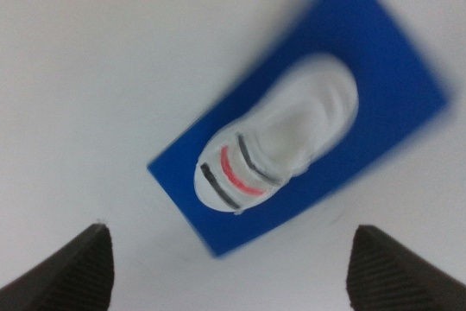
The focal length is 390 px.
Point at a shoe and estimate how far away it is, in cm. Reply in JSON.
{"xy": [277, 142], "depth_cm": 23.0}
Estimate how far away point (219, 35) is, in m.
0.266
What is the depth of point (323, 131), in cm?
24.0
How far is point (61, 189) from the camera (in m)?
0.348
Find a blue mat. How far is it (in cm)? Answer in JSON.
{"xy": [401, 70], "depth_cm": 23.4}
